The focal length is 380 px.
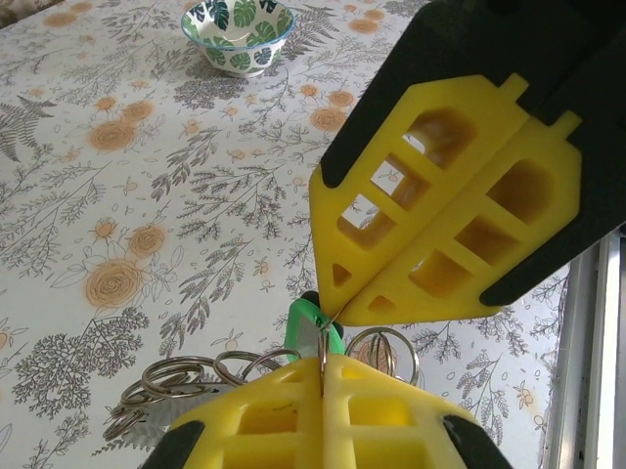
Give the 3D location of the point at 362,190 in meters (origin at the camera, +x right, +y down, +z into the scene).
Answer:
(0.009, -0.009, 0.078)

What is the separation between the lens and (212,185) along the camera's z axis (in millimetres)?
343

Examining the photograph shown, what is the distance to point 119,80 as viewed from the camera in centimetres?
43.1

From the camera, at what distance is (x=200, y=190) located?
33.9 centimetres

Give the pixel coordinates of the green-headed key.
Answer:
(311, 327)

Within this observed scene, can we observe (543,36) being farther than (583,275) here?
No

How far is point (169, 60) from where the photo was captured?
459mm

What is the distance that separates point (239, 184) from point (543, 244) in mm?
300

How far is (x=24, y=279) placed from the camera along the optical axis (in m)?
0.28

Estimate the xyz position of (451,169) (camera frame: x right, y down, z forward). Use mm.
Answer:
(25, -12, 71)

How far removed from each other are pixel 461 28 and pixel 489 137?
19mm

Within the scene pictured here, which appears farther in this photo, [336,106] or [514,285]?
[336,106]

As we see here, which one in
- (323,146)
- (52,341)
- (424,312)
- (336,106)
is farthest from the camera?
(336,106)

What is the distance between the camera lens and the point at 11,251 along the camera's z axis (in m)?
0.29

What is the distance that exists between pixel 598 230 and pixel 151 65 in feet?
1.63

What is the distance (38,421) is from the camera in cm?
22.6

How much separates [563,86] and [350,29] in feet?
1.74

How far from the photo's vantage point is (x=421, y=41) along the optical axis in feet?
0.21

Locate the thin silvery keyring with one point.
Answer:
[323,342]
